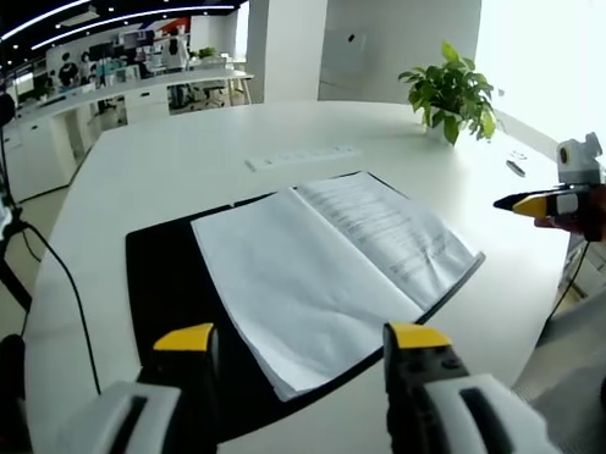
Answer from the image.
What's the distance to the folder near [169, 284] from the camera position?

about 0.280 m

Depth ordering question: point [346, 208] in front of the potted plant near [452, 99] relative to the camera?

yep

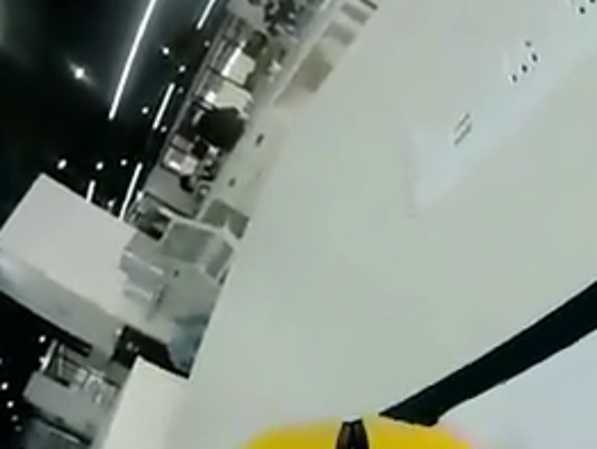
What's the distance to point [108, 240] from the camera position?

about 4.351 m

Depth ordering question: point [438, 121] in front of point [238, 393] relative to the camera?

yep

